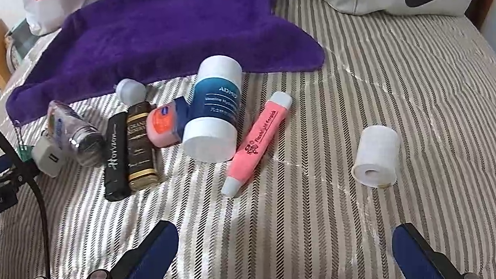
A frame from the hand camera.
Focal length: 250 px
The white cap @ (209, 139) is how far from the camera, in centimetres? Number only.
14.7

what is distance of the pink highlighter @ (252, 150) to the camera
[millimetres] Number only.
163

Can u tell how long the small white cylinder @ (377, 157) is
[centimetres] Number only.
4.0

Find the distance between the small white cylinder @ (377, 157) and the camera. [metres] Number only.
0.146

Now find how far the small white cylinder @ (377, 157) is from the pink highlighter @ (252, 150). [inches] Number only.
3.1

